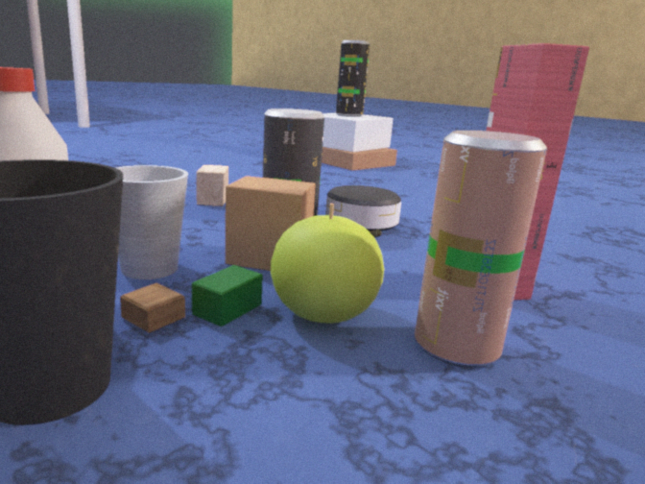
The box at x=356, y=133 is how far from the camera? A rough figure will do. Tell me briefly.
That's 88 centimeters.

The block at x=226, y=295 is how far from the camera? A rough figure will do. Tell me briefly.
That's 32 centimeters.

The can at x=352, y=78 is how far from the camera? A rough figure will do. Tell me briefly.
That's 90 centimeters.

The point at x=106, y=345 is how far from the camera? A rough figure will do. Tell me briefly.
That's 24 centimeters.

